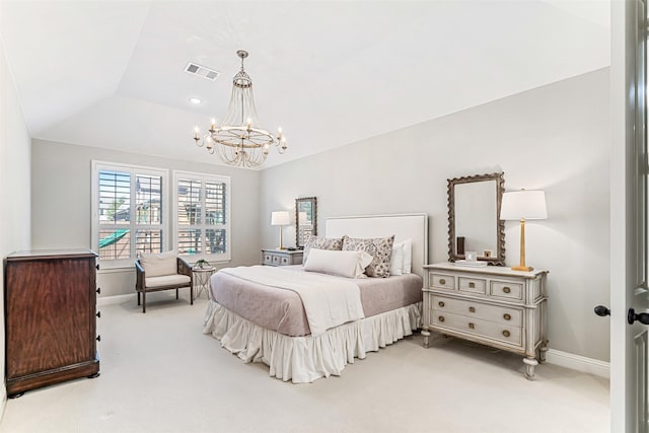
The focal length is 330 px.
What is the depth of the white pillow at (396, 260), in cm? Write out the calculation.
Edges: (397, 242), (395, 275)
Real span ≈ 39.4 cm
Apparent span = √((397 - 395)² + (275 - 242)²) = 33 px
Depth = focal length · real span / apparent span = 330 · 39.4 / 33 = 394.0 cm
